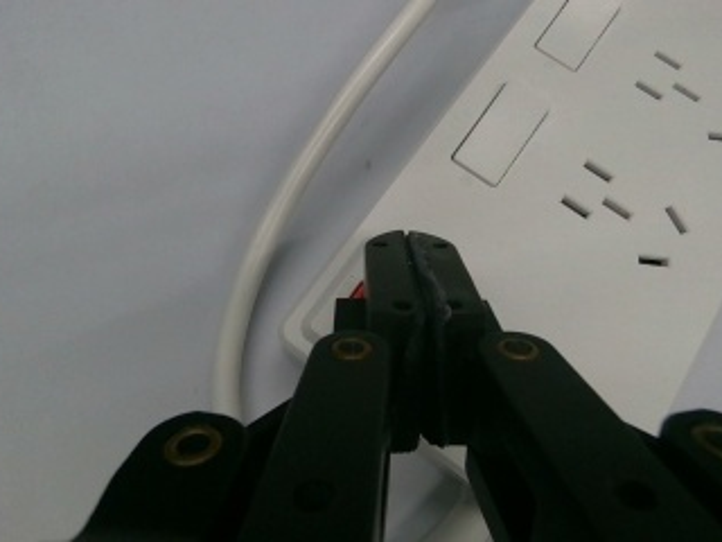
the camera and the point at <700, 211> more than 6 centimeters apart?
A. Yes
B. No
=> A.
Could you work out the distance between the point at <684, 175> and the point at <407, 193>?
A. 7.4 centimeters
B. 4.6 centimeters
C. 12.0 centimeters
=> A.
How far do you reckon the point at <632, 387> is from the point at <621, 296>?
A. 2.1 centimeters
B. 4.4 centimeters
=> A.
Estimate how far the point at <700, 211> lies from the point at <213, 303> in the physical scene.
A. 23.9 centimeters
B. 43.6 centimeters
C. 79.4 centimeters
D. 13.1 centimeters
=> D.
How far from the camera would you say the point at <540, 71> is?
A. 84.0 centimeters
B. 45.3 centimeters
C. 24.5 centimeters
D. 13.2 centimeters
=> D.
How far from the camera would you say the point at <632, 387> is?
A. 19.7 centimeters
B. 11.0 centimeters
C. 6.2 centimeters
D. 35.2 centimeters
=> B.
